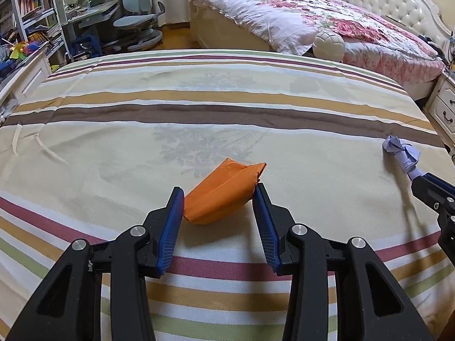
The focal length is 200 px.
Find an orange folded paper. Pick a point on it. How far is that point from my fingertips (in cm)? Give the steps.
Where the fingertips would meet: at (217, 195), depth ~ 13.1 cm
Orange folded paper: at (215, 200), depth ~ 11.2 cm
Ahead = object depth - fingertip depth = 11.2 - 13.1 = -1.9 cm
Right of the fingertips ~ -0.1 cm
Down from the fingertips ~ -0.1 cm
Distance = sqrt(ahead**2 + right**2 + down**2) = sqrt((-1.9)**2 + (-0.1)**2 + (-0.1)**2) = 1.9 cm
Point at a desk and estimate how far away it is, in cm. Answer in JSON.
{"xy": [92, 14], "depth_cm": 128.4}
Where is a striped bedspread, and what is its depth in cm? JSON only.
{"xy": [215, 104], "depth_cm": 21.6}
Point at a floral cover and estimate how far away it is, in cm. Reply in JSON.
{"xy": [315, 14], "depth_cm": 59.1}
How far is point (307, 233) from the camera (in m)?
0.073
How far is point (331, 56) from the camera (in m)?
0.441
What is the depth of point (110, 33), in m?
2.032
